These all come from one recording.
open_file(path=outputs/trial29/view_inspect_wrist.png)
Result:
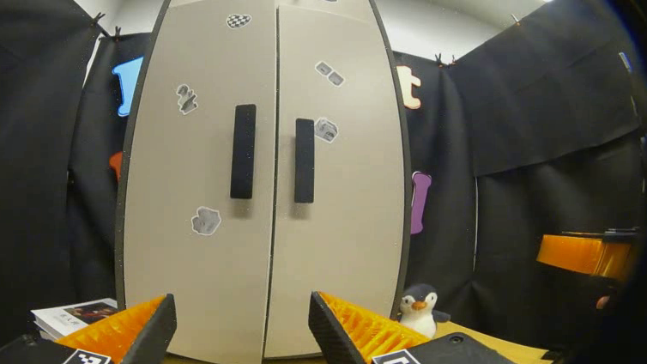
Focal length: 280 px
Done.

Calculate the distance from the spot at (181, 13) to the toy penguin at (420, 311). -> about 37.0 in
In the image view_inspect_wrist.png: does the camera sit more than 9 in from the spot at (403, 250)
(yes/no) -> yes
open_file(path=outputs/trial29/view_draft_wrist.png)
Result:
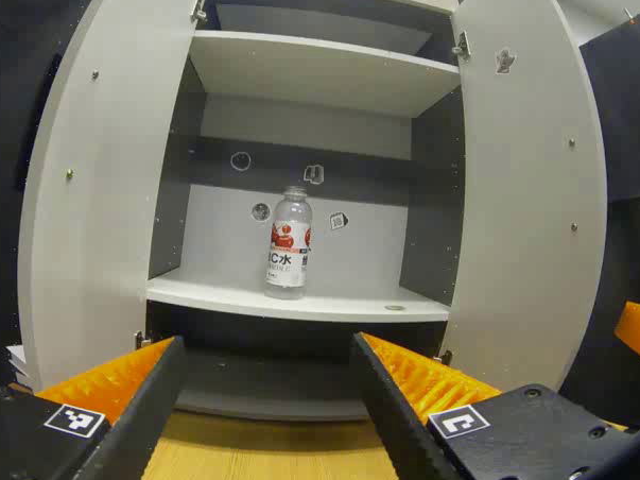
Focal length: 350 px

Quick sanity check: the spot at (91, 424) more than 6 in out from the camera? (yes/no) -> no
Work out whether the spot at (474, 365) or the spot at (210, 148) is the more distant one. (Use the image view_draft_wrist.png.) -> the spot at (210, 148)
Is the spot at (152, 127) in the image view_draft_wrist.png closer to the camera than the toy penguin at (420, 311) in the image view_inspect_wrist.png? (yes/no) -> yes
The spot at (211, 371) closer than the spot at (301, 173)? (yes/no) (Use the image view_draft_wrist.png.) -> yes
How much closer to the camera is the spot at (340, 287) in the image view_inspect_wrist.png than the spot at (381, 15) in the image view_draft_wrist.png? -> 3.7 in
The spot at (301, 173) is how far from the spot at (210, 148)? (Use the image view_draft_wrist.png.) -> about 7.9 in
